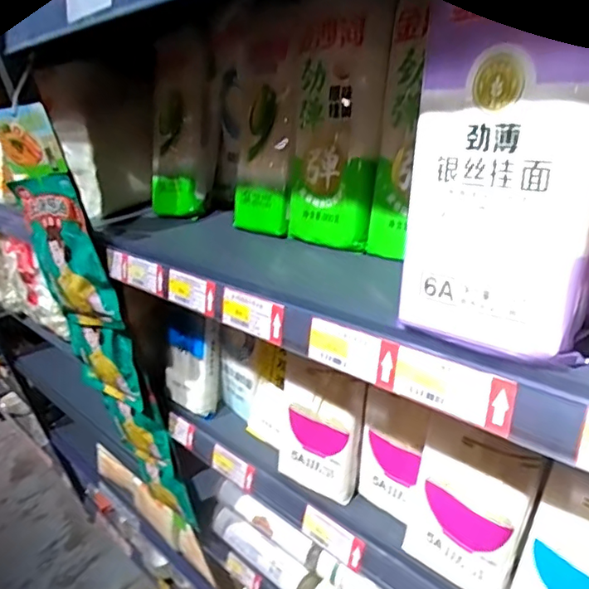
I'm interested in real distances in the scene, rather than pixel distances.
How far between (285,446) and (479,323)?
41.6 centimetres

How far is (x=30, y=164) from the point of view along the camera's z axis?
0.828m

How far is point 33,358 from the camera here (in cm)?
195.1

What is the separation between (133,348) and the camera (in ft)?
2.992

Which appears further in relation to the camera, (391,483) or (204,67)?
(204,67)

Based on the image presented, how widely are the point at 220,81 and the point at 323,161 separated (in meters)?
0.293

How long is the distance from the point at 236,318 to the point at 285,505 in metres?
0.293

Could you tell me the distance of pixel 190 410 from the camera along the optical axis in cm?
91.4

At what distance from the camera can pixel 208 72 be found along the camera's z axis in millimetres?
825

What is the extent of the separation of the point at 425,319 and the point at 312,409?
0.993 feet

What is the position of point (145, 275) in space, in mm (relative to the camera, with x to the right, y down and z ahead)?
(-195, -26, 730)

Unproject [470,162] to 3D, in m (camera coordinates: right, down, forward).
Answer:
(0.116, -0.087, 0.367)

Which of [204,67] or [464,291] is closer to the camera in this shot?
[464,291]

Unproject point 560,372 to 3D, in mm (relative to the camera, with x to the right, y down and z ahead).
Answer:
(171, 50, 358)

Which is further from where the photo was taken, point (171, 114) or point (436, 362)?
point (171, 114)

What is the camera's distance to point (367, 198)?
0.576m

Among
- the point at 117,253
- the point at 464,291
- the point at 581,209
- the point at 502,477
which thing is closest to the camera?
the point at 581,209

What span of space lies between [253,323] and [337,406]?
0.172m

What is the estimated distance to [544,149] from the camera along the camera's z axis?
0.329m

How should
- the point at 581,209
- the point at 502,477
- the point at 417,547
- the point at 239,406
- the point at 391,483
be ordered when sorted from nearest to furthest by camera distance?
1. the point at 581,209
2. the point at 502,477
3. the point at 417,547
4. the point at 391,483
5. the point at 239,406

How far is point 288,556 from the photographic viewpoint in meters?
0.937

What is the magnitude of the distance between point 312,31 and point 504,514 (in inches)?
20.60

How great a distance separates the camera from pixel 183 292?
665 mm
